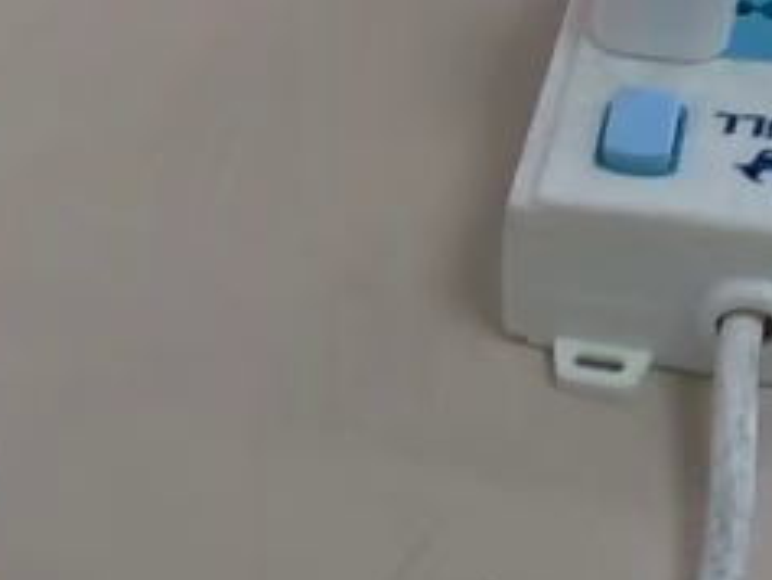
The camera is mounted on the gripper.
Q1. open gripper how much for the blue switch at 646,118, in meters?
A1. 0.012 meters.

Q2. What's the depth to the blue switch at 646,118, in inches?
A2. 7.8 inches.

